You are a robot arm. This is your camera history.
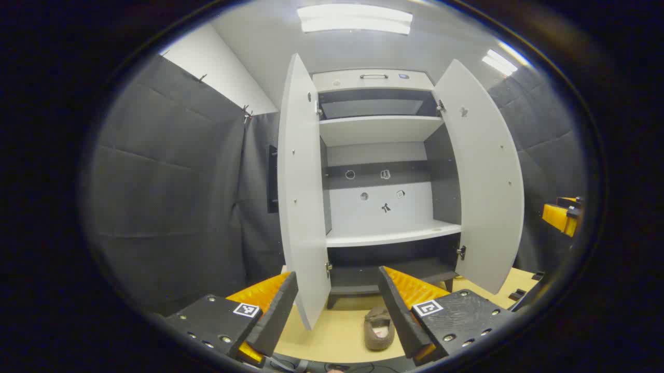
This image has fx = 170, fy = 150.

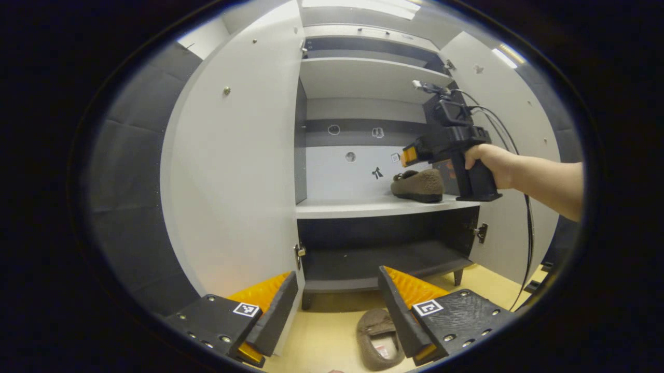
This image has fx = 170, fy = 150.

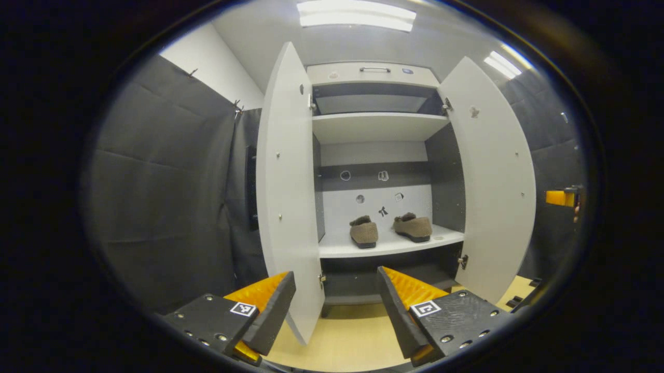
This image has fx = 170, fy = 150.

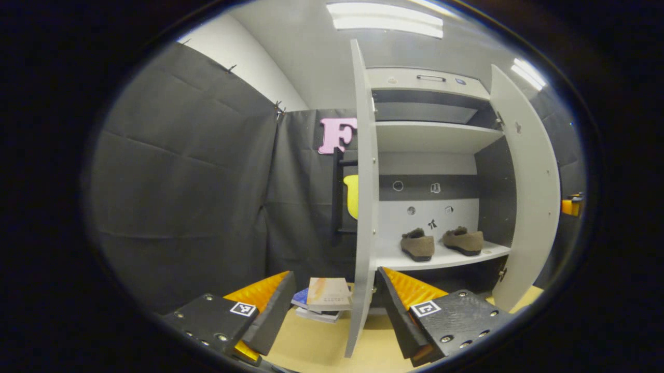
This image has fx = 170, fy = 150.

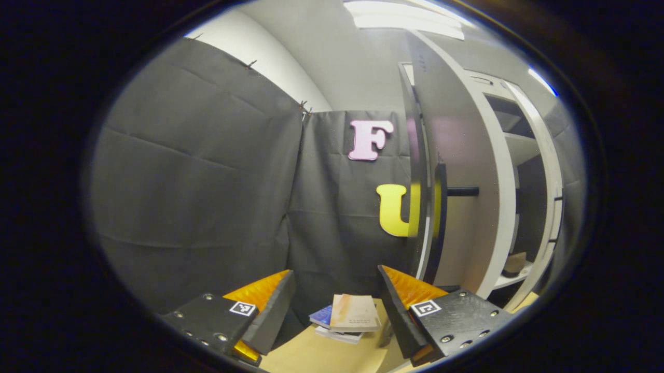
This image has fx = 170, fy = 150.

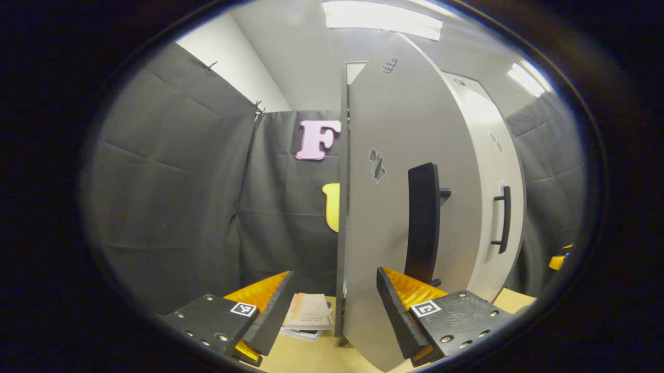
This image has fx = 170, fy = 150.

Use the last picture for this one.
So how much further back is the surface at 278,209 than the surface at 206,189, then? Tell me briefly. 26.2 centimetres more distance.
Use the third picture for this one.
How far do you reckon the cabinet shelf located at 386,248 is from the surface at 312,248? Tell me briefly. 20.0 centimetres or so.
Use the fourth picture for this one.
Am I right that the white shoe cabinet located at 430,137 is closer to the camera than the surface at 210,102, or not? Yes.
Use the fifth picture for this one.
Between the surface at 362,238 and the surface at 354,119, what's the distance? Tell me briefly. roughly 93.3 centimetres
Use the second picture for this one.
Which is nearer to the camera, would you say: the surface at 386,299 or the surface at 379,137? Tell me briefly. The surface at 386,299, I think.
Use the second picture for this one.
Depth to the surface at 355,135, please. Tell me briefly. About 57.3 centimetres.
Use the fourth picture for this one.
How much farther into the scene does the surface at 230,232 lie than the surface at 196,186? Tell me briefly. Estimated 15.3 centimetres.
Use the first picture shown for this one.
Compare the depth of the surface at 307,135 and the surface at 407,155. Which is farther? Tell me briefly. Probably the surface at 407,155.
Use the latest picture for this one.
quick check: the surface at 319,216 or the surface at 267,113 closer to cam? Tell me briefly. The surface at 319,216 is closest.
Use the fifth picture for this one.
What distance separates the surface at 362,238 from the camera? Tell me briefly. Roughly 90.3 centimetres.
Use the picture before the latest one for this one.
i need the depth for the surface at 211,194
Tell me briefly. 57.4 centimetres or so.
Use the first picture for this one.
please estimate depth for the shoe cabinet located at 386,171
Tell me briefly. 75.4 centimetres from the camera.
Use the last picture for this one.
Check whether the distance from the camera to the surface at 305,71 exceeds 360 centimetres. No.
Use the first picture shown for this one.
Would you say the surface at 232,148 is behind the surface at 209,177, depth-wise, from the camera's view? Yes.
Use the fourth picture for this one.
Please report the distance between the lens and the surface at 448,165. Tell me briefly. It's about 61.2 centimetres away.
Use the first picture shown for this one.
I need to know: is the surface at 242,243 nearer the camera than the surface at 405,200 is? No.
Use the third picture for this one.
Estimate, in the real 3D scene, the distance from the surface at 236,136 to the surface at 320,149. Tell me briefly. I'd say 83.8 centimetres.
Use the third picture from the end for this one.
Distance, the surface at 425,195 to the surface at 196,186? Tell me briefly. They're about 104.9 centimetres apart.
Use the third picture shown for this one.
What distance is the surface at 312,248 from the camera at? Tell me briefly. Maybe 38.9 centimetres.
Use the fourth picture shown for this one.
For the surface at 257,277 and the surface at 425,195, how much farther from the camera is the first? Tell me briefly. 22.2 centimetres farther.
